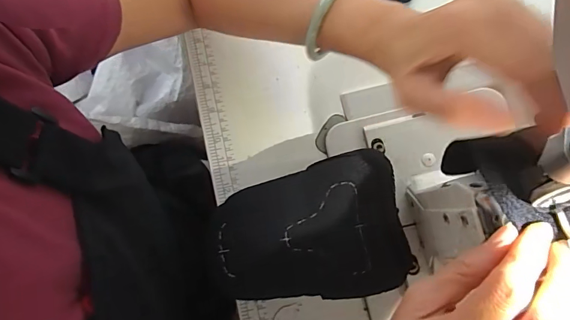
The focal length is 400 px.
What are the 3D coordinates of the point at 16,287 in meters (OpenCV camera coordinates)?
(-0.128, 0.061, 0.192)

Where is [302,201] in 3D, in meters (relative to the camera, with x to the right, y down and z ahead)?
(0.013, 0.032, 0.313)

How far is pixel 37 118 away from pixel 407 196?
0.296 meters

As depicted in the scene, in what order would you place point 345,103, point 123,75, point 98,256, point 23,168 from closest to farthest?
point 23,168, point 98,256, point 345,103, point 123,75

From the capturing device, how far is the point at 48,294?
0.681 ft

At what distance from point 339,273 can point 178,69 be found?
0.388m

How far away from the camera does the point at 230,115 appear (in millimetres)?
400

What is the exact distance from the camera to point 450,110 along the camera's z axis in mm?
200

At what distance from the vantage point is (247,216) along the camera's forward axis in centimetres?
31.1

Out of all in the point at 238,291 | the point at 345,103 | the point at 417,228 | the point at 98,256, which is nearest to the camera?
the point at 98,256

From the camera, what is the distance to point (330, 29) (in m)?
0.278

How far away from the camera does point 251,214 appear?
0.311 metres

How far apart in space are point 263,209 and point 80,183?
131mm

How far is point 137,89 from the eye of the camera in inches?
22.18

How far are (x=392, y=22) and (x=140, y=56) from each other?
423 millimetres

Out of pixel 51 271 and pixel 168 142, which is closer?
pixel 51 271

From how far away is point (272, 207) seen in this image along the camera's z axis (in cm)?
31.3

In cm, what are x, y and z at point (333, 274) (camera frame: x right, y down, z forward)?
(3.7, 8.7, 30.4)

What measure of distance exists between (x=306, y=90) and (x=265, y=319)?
225 mm

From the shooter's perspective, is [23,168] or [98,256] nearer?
[23,168]

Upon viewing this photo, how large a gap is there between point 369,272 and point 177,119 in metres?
0.386

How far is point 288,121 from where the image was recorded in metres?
0.403

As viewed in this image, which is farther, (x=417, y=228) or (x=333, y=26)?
(x=417, y=228)
